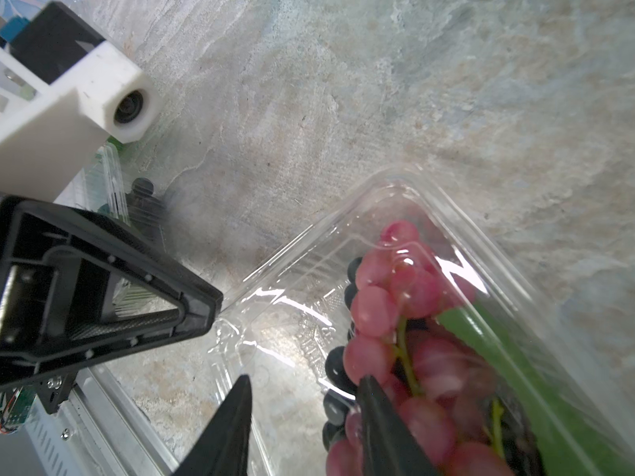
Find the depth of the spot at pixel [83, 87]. 11.0 centimetres
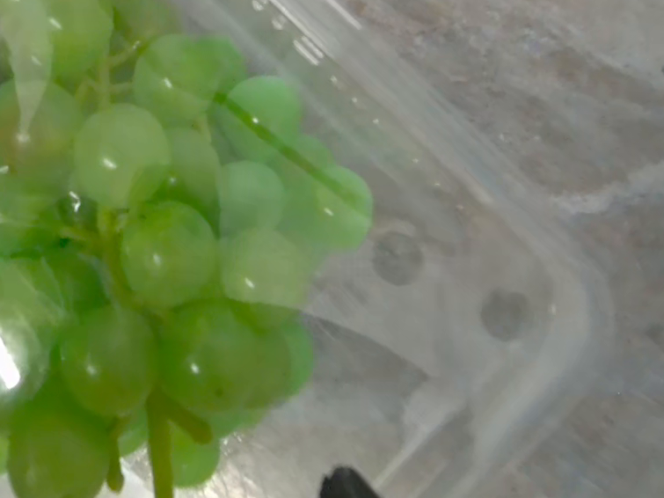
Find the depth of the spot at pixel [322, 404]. 19.8 centimetres
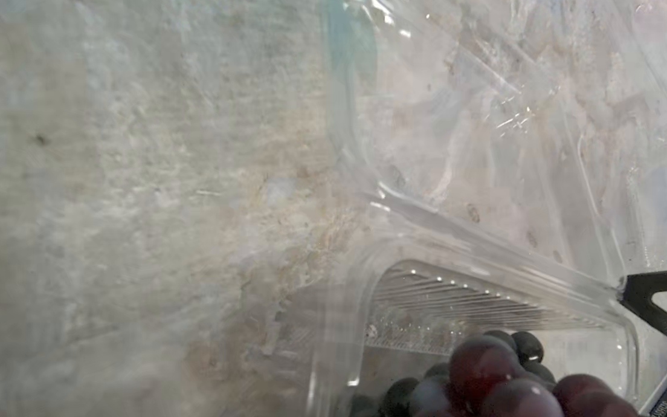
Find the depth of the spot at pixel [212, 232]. 12.8 centimetres
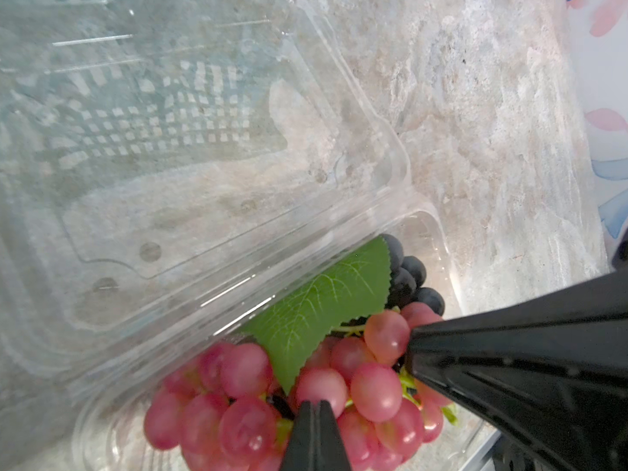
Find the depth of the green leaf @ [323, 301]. 11.1 centimetres
